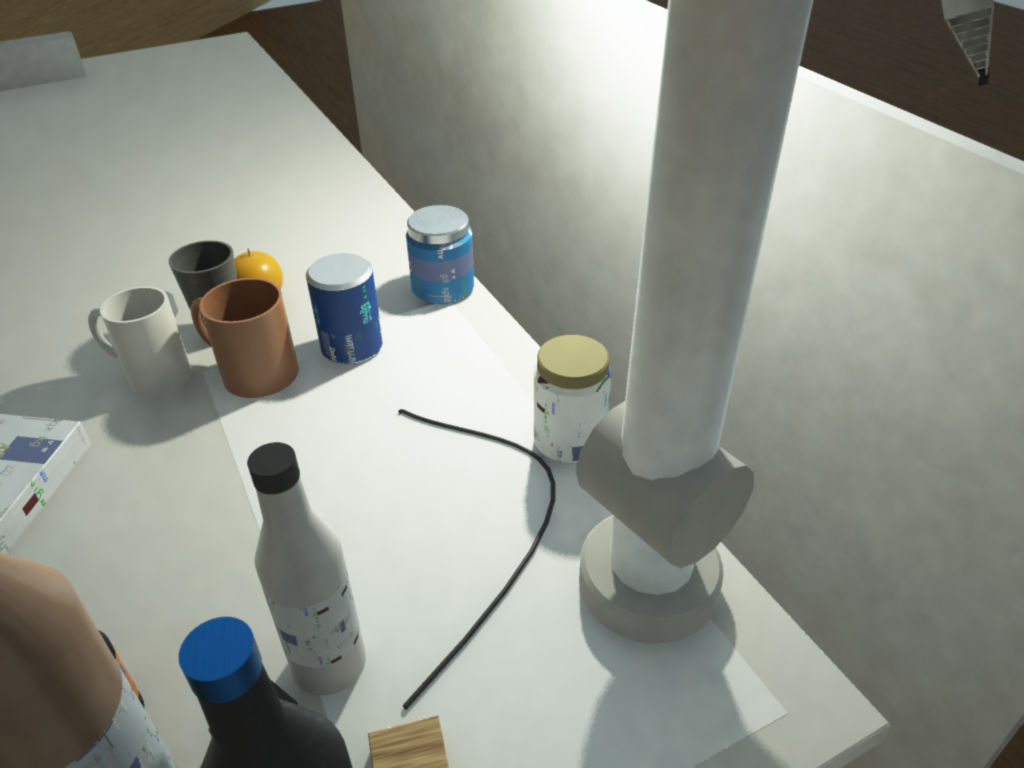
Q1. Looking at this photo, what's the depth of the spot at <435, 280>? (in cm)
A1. It's roughly 103.1 centimetres from the lens.

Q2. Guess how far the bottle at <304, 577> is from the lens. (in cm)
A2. Somewhere near 56.0 centimetres.

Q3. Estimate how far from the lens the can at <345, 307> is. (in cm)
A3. Roughly 91.3 centimetres from the viewpoint.

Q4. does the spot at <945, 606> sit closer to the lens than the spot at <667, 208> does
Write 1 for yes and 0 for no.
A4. 0

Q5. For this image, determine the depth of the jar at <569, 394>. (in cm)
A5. I'd say 77.5 centimetres.

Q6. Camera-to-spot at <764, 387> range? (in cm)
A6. Somewhere near 101.5 centimetres.

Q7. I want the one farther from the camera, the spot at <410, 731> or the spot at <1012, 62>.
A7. The spot at <1012, 62>.

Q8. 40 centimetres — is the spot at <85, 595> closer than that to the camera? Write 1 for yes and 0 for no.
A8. 0

